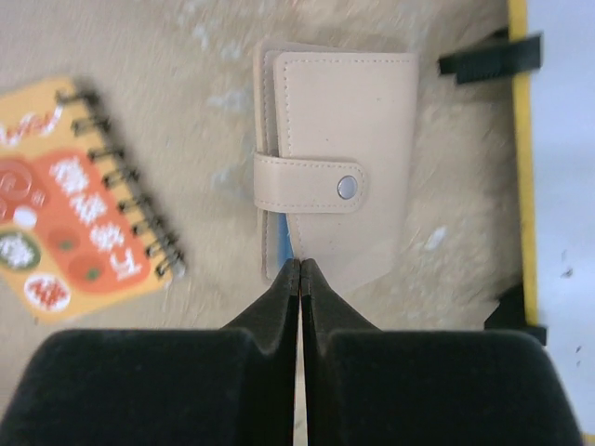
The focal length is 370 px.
Say which is nearer to the lens: the beige card holder near (334,177) or the spot at pixel (432,276).
A. the beige card holder near (334,177)
B. the spot at pixel (432,276)
Answer: A. the beige card holder near (334,177)
quick q: the spot at pixel (394,268) farther from cam than the credit card near (287,250)?
A. No
B. Yes
Answer: B. Yes
How far away does the spot at pixel (541,32) sit from the point where this was shot?
A. 38.4 centimetres
B. 8.8 centimetres
C. 14.4 centimetres
D. 23.5 centimetres
Answer: C. 14.4 centimetres
How far away from the viewer does the spot at pixel (416,31) sit?
A. 16.7 centimetres
B. 8.8 centimetres
C. 31.7 centimetres
Answer: A. 16.7 centimetres
